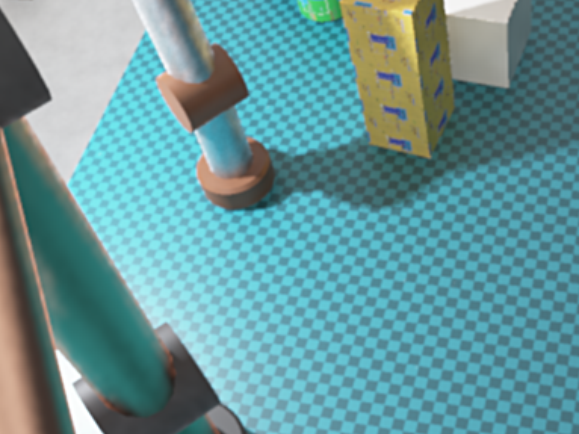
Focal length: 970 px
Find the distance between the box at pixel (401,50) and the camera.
The camera is 96.7 cm from the box at pixel (401,50).

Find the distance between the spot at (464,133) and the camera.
The camera is 109.4 cm from the spot at (464,133).

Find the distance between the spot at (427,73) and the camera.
The camera is 100.4 cm from the spot at (427,73).

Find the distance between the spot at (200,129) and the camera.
The camera is 101.9 cm from the spot at (200,129).

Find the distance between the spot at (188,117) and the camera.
The camera is 97.1 cm from the spot at (188,117).

